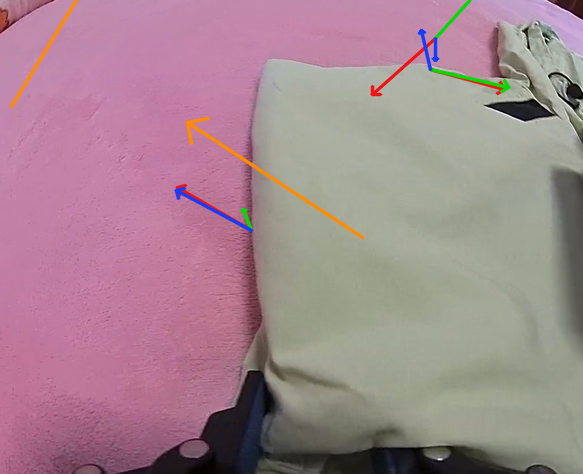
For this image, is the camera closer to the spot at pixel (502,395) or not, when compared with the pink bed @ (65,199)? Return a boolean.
true

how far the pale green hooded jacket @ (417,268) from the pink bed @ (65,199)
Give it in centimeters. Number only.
16.4

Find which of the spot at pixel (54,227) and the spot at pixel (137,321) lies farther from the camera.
spot at pixel (54,227)

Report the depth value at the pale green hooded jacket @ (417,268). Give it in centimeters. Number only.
12.1

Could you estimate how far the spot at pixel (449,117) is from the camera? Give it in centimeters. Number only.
18.6

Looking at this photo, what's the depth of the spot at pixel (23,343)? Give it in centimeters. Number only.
11.1

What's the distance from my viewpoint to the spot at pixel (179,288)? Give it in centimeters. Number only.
13.0

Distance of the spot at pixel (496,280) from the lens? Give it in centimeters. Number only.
12.5

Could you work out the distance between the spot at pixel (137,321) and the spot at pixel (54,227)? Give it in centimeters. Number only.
7.2

